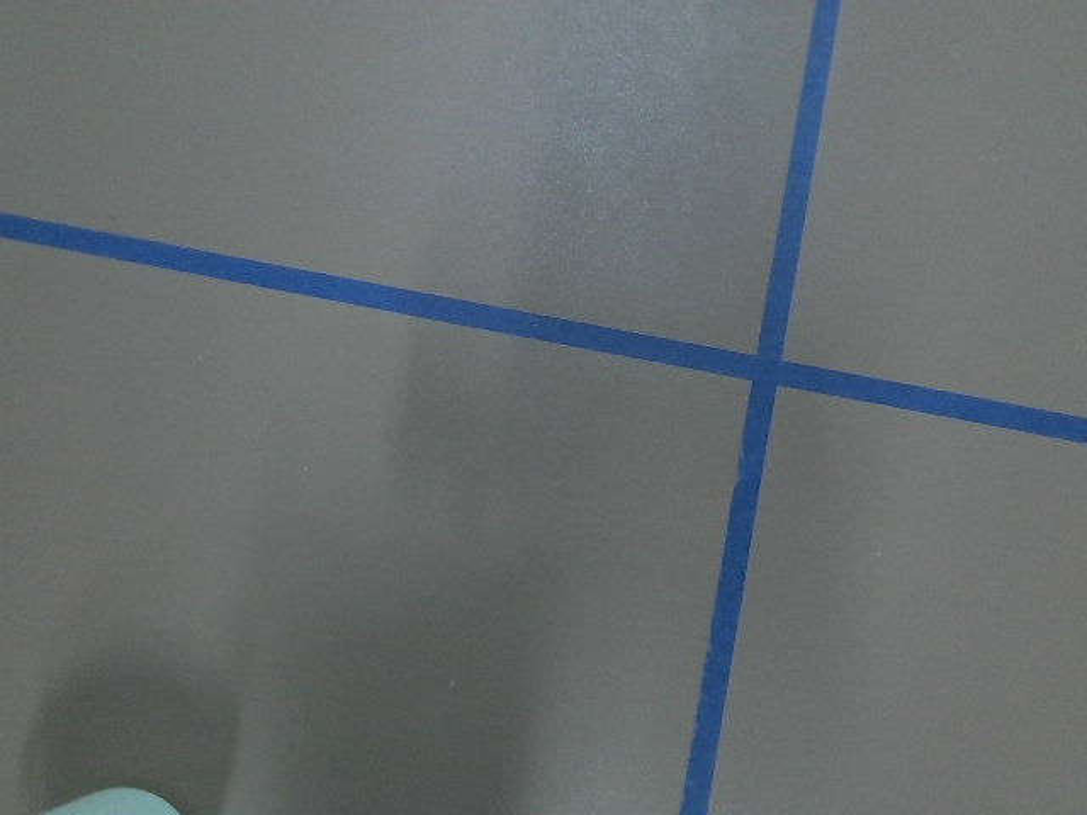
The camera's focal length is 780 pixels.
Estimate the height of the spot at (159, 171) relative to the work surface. Approx. 0.0 cm
